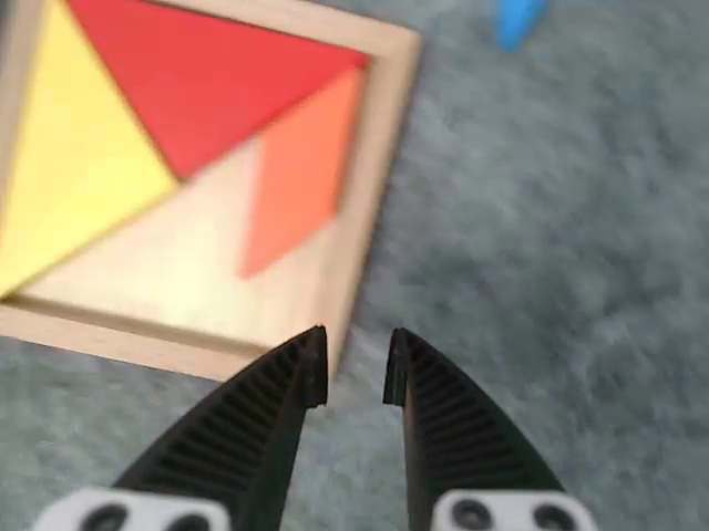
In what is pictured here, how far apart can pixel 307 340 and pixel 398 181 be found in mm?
75

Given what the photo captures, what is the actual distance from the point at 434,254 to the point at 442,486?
0.336 ft

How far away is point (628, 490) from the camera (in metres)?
0.181

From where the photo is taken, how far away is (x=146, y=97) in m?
0.161

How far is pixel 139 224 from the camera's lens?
0.555 feet

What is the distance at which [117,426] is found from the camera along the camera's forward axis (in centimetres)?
17.8

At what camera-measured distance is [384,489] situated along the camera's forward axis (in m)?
0.179

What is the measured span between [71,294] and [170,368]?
4.3cm

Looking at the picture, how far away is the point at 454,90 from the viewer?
169mm

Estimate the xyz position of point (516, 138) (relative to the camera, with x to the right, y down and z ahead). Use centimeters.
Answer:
(5.7, -4.1, 17.1)

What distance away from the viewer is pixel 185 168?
6.44 inches

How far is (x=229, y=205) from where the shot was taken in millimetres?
169

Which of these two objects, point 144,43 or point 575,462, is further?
point 575,462

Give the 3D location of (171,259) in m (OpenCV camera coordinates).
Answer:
(-0.060, 0.000, 0.170)

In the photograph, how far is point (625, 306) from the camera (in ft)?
0.578

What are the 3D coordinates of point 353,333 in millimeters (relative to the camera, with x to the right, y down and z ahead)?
(2, 26, 175)

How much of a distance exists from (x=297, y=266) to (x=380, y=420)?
6.2cm

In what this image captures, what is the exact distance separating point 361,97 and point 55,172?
101mm

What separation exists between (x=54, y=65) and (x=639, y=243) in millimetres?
202
